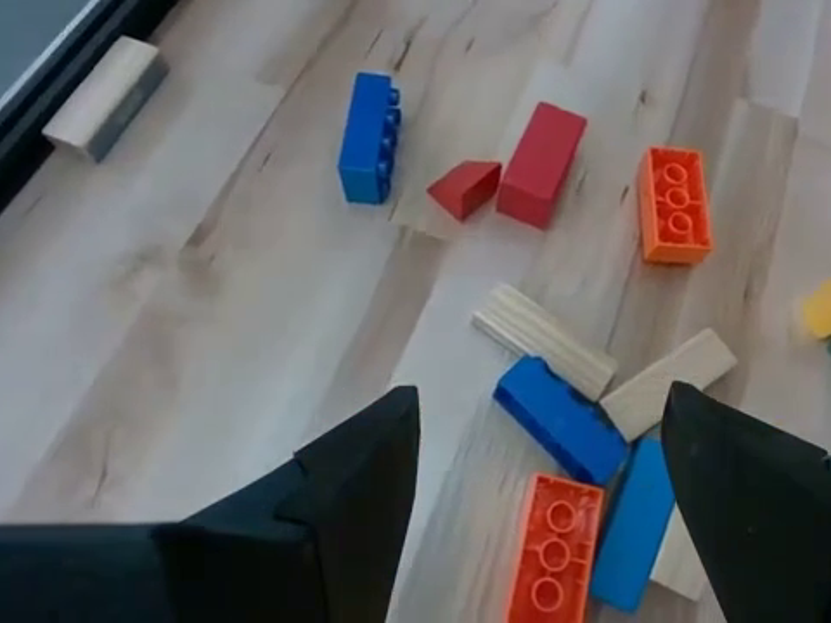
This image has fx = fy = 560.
The red block at x=541, y=161 is approximately 3.1 centimeters in width.
Tip to tip, the red block at x=541, y=161 measures about 6.5 centimeters.
Measured point to point, the orange block at x=563, y=500 and the blue block at x=572, y=426 are 3.6 centimeters apart.
Seen from the camera, of the red block at x=541, y=161 and the orange block at x=563, y=500 the further one is the red block.
The distance from the camera to the blue block at x=572, y=426 is 25.2 centimeters.
